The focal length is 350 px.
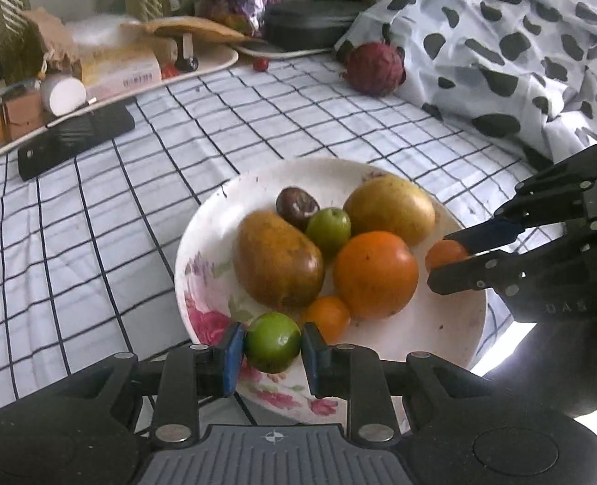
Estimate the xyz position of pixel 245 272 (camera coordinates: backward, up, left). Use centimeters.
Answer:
(-20.0, -1.8, 3.1)

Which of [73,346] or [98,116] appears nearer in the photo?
[73,346]

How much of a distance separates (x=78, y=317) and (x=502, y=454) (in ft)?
0.802

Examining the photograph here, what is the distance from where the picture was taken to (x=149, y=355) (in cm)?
19.1

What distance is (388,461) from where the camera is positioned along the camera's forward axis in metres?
0.052

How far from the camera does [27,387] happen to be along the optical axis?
15.8 cm

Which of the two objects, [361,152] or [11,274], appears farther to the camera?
[361,152]

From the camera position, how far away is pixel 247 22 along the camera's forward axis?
458 millimetres

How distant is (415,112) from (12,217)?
1.603 feet

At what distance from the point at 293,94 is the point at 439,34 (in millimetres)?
265

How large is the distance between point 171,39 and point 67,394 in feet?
1.715

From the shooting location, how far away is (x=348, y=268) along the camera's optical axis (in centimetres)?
19.0

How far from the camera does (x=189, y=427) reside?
0.195 ft

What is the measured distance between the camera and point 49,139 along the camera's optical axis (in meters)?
0.311

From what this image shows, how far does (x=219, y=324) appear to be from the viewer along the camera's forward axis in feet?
0.645

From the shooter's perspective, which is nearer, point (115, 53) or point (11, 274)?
point (11, 274)

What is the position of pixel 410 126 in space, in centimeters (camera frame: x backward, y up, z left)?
(-38.9, 14.1, -13.8)

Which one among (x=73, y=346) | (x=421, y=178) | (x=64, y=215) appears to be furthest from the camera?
(x=421, y=178)

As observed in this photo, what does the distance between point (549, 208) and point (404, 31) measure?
387 mm

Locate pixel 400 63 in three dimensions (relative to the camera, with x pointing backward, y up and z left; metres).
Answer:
(-0.403, 0.239, -0.141)

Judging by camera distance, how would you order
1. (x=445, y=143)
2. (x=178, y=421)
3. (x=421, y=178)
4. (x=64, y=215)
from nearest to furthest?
(x=178, y=421), (x=64, y=215), (x=421, y=178), (x=445, y=143)

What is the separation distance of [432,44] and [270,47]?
0.256m

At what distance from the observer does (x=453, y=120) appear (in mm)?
411
